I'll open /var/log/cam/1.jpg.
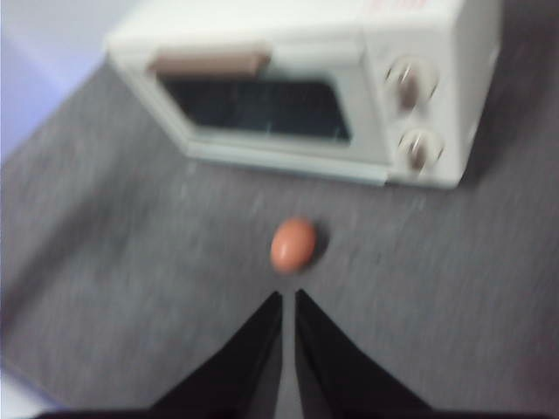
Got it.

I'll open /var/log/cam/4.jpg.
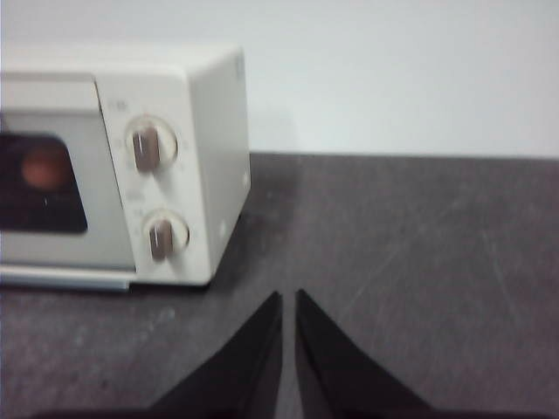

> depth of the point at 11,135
It's about 28.9 centimeters away.
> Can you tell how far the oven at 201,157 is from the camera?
That's 29.1 centimeters.
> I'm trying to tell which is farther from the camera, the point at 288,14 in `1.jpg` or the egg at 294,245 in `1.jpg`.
the egg at 294,245 in `1.jpg`
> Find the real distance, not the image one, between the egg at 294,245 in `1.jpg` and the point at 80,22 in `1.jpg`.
About 108.0 centimeters, straight-line.
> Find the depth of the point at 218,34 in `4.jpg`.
I'd estimate 63.7 centimeters.
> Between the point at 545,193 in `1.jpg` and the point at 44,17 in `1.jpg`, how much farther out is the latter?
By about 78.2 centimeters.
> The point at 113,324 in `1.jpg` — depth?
About 44.9 centimeters from the camera.
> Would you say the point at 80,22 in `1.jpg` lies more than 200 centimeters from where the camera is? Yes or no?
no
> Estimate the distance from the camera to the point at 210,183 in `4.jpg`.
Depth: 31.6 centimeters.
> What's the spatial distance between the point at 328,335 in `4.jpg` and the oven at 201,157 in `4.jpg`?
roughly 22.3 centimeters
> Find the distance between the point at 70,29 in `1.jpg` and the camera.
Estimated at 114.9 centimeters.
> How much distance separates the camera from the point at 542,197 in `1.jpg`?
I'd estimate 36.7 centimeters.
